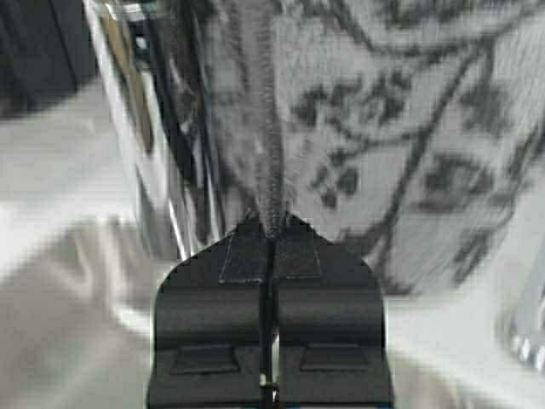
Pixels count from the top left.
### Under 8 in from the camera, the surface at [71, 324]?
no

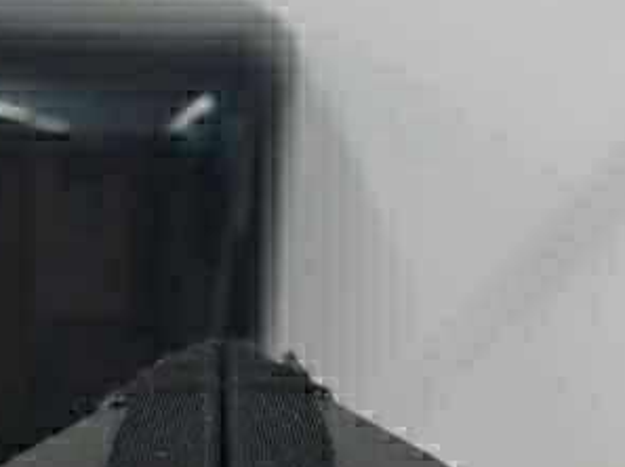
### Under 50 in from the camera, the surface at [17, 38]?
yes

